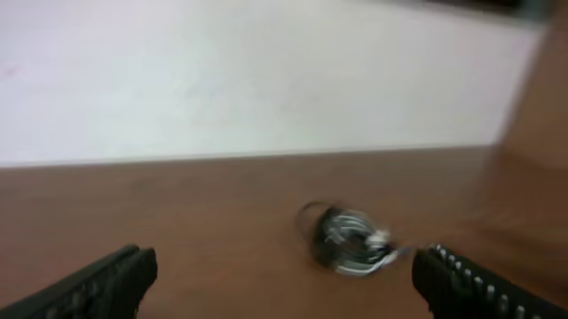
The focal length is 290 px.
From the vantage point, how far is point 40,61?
18.27 inches

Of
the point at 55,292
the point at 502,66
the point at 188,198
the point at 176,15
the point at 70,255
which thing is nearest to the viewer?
the point at 55,292

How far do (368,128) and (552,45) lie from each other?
61.4 centimetres

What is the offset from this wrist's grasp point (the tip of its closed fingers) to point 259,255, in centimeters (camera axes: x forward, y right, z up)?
(27.6, -3.3, -9.0)

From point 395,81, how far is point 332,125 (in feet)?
0.639

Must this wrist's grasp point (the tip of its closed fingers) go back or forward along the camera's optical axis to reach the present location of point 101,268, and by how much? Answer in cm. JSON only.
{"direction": "back", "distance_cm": 2.0}

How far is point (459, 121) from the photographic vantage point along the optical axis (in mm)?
859

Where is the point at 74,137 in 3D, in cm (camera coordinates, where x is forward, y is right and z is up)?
(52.6, -38.9, 4.1)

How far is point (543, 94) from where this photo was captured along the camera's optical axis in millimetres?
849

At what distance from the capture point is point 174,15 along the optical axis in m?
0.499

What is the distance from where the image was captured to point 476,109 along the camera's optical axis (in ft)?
2.834

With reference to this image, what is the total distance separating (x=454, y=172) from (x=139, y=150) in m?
0.719

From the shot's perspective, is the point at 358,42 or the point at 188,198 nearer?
the point at 188,198

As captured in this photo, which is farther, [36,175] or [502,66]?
[502,66]

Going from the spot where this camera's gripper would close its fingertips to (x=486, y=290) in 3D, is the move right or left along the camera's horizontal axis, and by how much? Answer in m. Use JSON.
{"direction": "right", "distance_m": 0.049}

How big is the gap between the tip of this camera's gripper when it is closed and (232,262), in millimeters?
284

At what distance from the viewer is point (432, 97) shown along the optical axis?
78.3 cm

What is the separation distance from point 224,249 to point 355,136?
0.486 meters

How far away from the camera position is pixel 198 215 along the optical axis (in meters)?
0.433

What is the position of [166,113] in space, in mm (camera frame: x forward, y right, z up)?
(564, -235, 91)

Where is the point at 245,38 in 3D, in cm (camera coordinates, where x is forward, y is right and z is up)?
(55.5, -7.8, 23.5)

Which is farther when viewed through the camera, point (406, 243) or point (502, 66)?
point (502, 66)

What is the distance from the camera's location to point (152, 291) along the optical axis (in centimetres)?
30.4

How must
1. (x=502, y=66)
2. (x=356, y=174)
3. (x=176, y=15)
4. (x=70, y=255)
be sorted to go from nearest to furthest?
(x=70, y=255) → (x=176, y=15) → (x=356, y=174) → (x=502, y=66)

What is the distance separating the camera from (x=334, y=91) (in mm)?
670

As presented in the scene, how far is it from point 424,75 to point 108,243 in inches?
30.21

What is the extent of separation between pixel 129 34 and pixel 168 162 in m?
0.241
